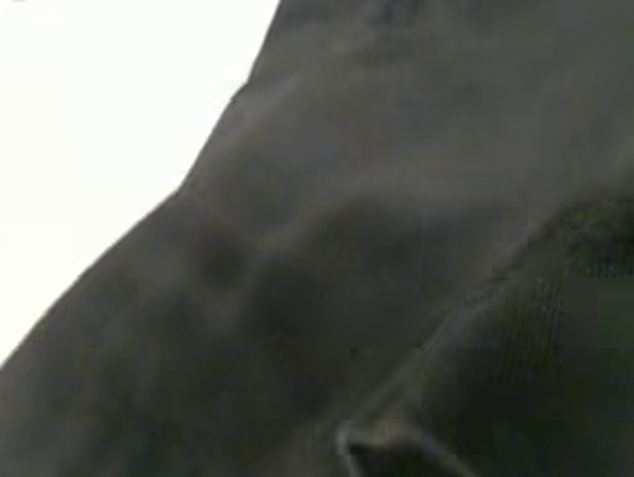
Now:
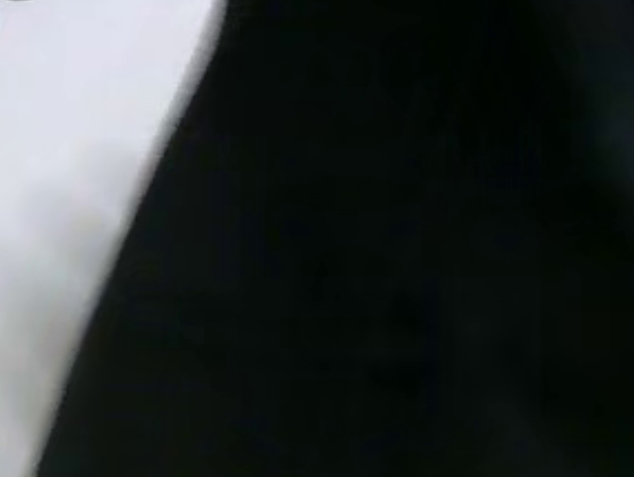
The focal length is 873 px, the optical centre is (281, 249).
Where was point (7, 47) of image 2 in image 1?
out of view
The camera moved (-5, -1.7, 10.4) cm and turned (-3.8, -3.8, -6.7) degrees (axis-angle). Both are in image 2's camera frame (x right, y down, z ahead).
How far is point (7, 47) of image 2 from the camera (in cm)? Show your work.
In image 1: out of view, so can't triangulate
Depth ~ 36.0 cm
